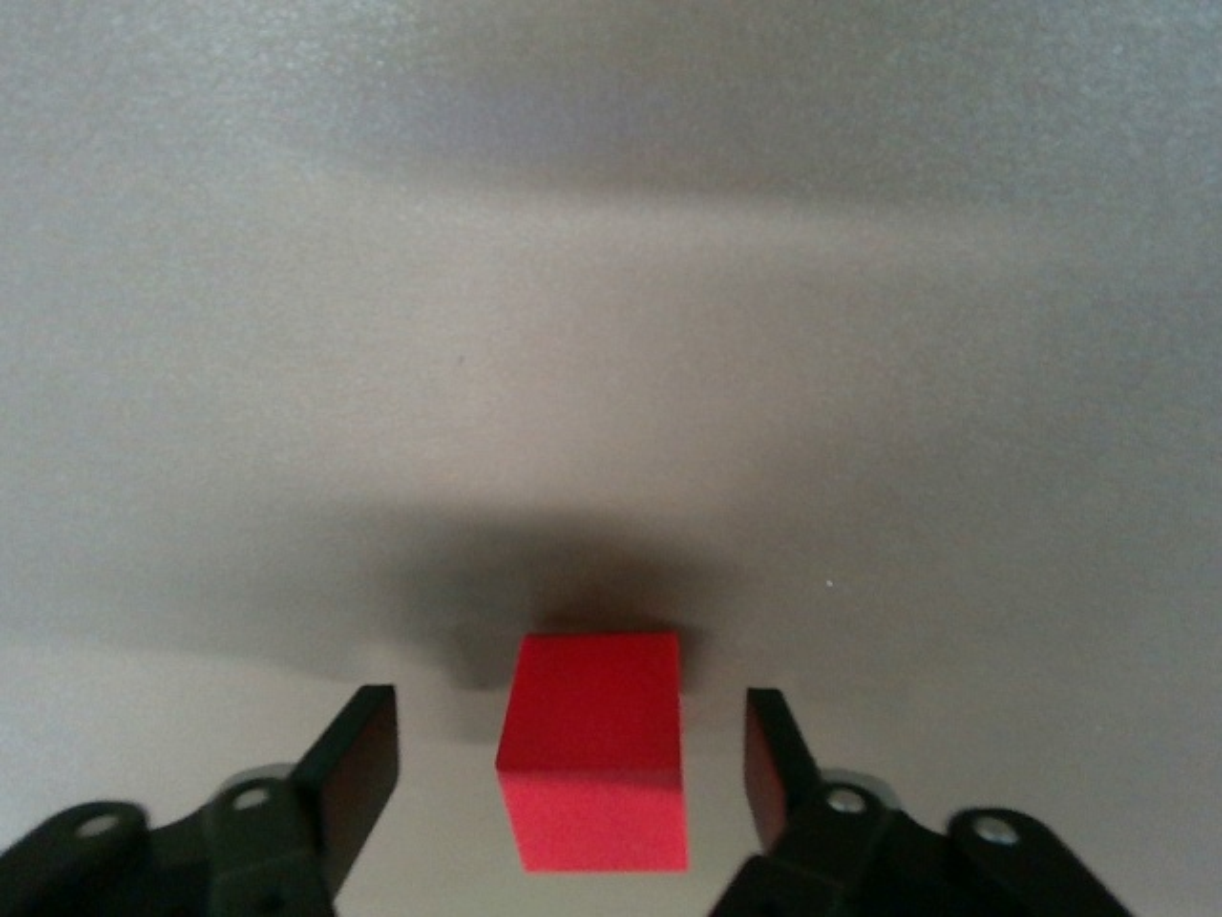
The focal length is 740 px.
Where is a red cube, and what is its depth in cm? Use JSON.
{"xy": [592, 749], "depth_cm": 13.3}
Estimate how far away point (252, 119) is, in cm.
10.9
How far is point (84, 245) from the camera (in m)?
0.12
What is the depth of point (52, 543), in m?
0.15
